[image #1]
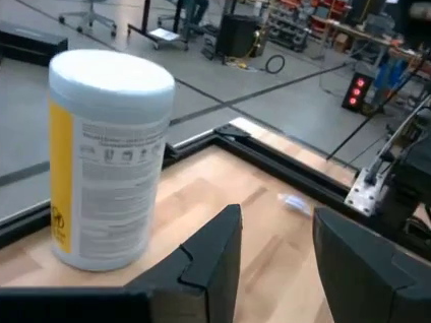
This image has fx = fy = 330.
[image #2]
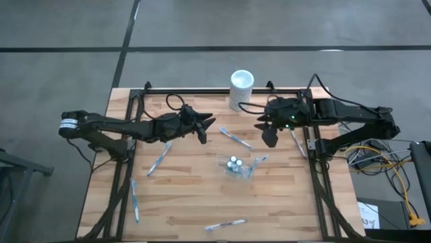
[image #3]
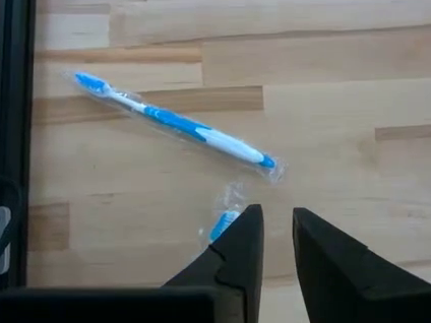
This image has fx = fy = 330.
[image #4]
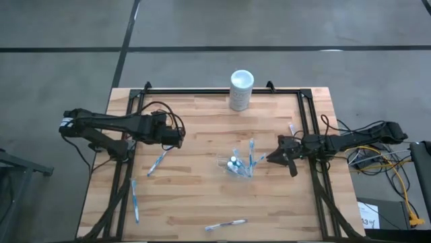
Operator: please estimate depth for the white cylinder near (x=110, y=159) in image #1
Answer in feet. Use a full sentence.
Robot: As far as I can tell, the white cylinder near (x=110, y=159) in image #1 is 1.0 feet from the camera.
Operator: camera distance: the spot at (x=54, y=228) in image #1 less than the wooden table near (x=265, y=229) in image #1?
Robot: yes
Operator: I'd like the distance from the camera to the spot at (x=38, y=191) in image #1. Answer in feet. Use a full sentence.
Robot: Relative to the camera, the spot at (x=38, y=191) in image #1 sits at a depth of 5.5 feet.
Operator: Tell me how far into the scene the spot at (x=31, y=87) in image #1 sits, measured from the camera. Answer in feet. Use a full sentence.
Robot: In camera coordinates, the spot at (x=31, y=87) in image #1 has a depth of 8.4 feet.
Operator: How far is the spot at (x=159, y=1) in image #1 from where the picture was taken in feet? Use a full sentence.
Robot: Along the camera's viewing axis, the spot at (x=159, y=1) in image #1 is 16.2 feet out.
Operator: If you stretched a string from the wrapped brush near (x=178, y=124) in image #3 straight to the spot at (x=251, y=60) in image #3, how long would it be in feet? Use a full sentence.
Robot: The 3D distance between the wrapped brush near (x=178, y=124) in image #3 and the spot at (x=251, y=60) in image #3 comes to 0.3 feet.
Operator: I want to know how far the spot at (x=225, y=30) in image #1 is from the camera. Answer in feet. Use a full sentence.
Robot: In camera coordinates, the spot at (x=225, y=30) in image #1 has a depth of 13.7 feet.
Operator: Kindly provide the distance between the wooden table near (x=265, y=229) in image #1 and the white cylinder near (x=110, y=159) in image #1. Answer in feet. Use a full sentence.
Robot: In the real scene, the wooden table near (x=265, y=229) in image #1 and the white cylinder near (x=110, y=159) in image #1 are separated by 0.9 feet, point to point.
